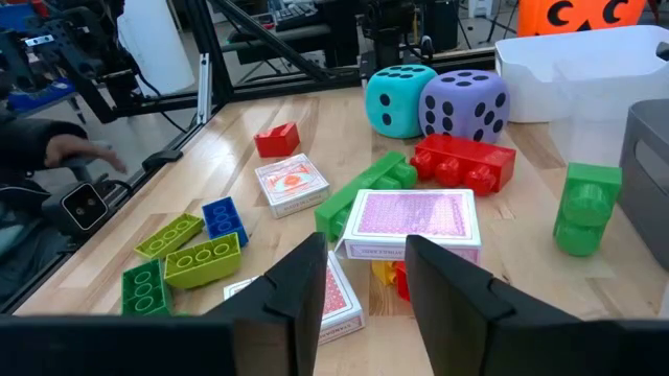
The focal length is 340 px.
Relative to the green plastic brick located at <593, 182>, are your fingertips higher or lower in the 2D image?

The fingertips are lower in the 2D image.

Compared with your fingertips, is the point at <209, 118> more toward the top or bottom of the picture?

The point at <209, 118> is nearer the top of the picture than the fingertips.

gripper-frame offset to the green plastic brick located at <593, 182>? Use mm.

The fingertips will meet the green plastic brick located at <593, 182> after a gripper-frame move of 168 mm right, 22 mm down and 125 mm forward.

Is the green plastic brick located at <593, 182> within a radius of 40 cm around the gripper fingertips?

Yes

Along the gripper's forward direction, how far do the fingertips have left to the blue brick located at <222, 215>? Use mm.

The blue brick located at <222, 215> lies ahead of the gripper tips, along the gripper axis, by 213 mm.

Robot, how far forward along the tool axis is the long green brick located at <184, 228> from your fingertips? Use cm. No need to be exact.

Counting only the direction the gripper points, the long green brick located at <184, 228> is ahead of the jaw tips by 22 cm.

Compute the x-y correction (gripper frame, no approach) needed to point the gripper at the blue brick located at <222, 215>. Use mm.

To line the gripper up with the blue brick located at <222, 215> in its own frame, it should move 124 mm left and 89 mm down.

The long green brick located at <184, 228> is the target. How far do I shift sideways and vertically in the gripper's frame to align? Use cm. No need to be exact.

To line the gripper up with the long green brick located at <184, 228> in its own frame, it should move 17 cm left and 10 cm down.

